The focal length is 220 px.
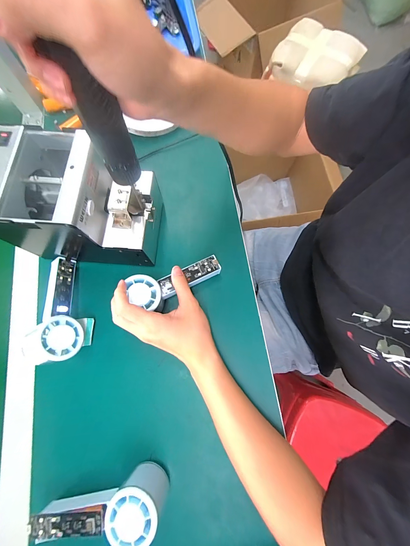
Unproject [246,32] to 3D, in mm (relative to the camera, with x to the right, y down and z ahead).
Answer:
(198, -1146, 1055)

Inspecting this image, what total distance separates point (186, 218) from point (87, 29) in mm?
290

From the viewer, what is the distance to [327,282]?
366 millimetres

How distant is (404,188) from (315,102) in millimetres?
147

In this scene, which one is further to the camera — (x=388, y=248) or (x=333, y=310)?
(x=333, y=310)

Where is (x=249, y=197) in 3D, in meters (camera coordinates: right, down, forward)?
(0.224, -0.379, 1.111)

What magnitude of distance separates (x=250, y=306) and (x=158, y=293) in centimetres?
15.6

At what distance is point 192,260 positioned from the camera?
389 millimetres

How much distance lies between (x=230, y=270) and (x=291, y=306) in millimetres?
213

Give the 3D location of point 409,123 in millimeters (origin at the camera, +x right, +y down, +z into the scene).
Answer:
(202, -148, 219)

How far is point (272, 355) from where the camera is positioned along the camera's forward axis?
1.579 ft

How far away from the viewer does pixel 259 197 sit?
44.05 inches

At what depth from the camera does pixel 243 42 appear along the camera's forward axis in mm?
1078

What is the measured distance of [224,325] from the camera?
1.156ft

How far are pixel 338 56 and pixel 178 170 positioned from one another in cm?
96.9

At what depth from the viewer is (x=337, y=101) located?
258mm

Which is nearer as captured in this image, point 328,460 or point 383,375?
point 383,375

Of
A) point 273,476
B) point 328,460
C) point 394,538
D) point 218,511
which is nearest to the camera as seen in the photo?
point 394,538

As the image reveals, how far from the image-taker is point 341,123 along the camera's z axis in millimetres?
263

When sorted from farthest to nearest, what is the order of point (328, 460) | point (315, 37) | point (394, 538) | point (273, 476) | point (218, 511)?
point (315, 37) → point (328, 460) → point (218, 511) → point (273, 476) → point (394, 538)

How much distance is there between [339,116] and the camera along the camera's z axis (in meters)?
0.258

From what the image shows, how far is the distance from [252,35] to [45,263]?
54.86 inches

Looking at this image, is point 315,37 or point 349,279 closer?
point 349,279
